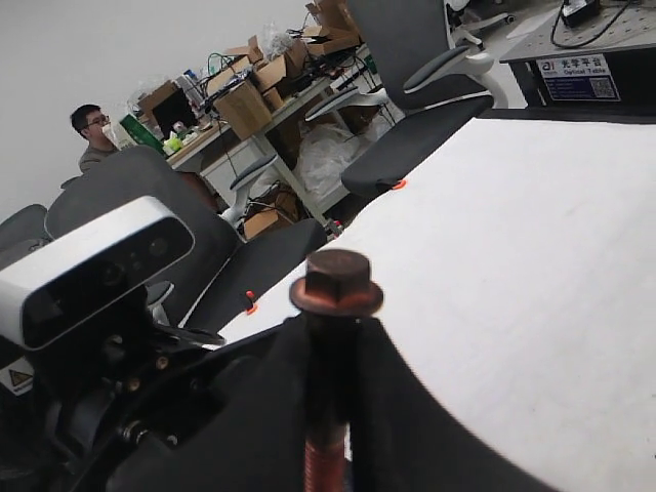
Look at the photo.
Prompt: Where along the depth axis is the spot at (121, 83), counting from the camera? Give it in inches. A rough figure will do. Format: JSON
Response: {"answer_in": 134}

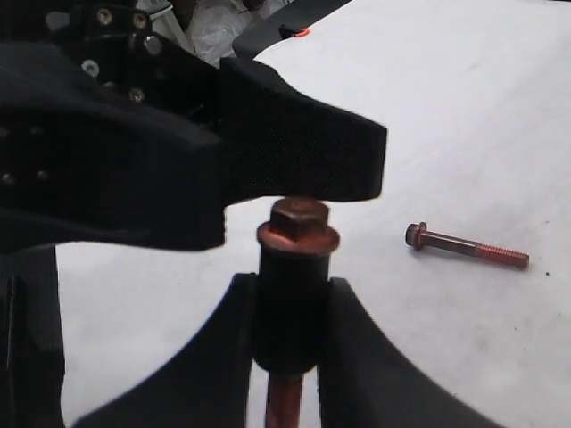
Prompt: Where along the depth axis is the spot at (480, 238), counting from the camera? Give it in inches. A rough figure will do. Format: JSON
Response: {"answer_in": 11}

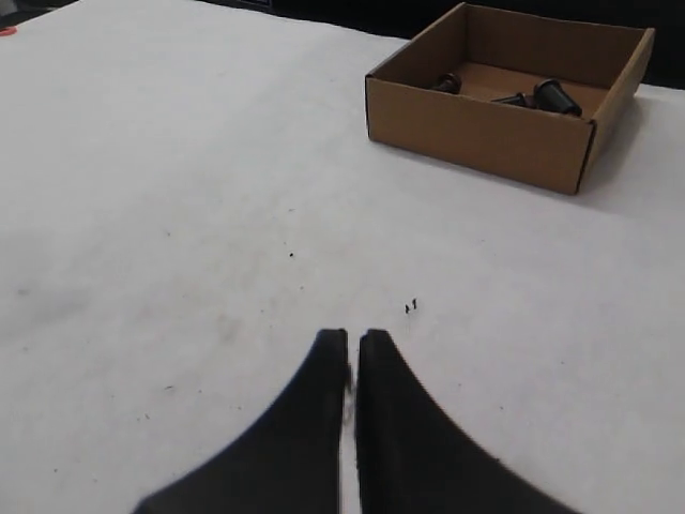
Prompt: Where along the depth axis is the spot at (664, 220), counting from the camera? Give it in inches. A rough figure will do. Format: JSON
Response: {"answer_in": 12}

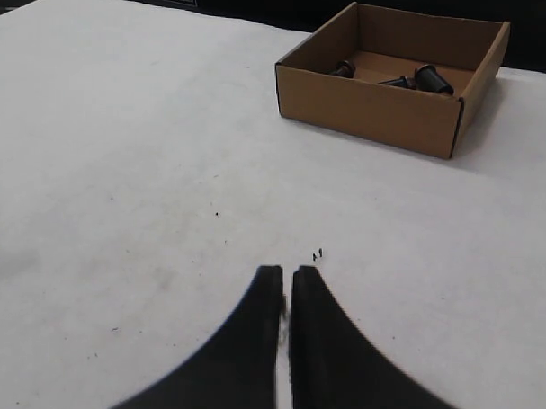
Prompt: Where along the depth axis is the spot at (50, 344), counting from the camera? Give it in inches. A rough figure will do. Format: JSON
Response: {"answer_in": 9}

